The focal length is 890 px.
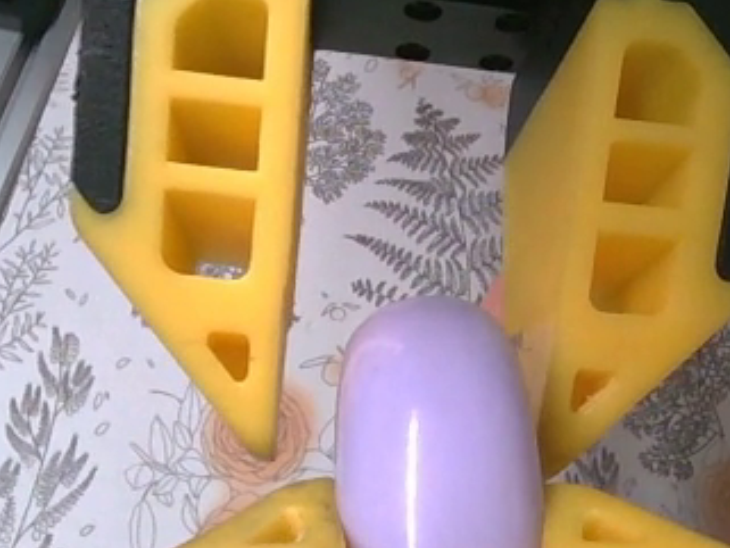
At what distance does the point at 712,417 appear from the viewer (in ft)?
1.20

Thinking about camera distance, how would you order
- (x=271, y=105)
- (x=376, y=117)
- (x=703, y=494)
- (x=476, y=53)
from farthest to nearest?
(x=376, y=117), (x=703, y=494), (x=476, y=53), (x=271, y=105)

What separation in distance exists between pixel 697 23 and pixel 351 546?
0.07 m

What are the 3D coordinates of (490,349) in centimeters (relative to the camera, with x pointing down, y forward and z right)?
(0.7, 9.0, 1.3)

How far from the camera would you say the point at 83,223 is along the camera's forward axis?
4.13 inches

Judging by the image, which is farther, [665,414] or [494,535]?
[665,414]

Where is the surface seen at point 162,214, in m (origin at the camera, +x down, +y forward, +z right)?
(-0.007, 0.105, -0.023)

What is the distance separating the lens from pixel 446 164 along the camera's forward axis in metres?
0.40

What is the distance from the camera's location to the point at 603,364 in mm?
108

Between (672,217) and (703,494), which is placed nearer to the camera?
(672,217)

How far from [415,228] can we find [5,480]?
0.595ft

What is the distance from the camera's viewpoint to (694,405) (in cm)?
36.6

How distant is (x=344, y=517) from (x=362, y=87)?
0.34 m

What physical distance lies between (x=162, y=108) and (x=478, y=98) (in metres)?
0.33

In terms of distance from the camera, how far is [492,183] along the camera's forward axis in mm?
399

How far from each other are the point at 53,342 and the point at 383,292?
0.416ft

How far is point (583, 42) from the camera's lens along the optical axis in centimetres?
11.1

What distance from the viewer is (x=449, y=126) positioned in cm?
40.9

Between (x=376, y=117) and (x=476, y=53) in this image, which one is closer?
(x=476, y=53)

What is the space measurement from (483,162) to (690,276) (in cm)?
30.0

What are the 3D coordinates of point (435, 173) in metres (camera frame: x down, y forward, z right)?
(-0.045, 0.396, 0.032)

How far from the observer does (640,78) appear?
0.362 ft

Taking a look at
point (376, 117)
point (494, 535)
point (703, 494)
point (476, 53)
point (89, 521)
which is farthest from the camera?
point (376, 117)
